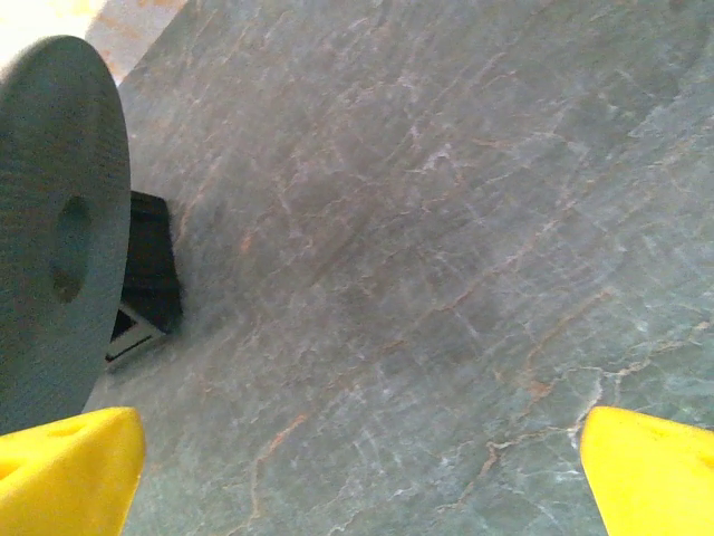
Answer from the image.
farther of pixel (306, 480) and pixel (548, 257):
Pixel (306, 480)
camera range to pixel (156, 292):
0.45 m
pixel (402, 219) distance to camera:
0.32 m
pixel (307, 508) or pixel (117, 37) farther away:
Pixel (117, 37)
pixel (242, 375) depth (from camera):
0.40 m
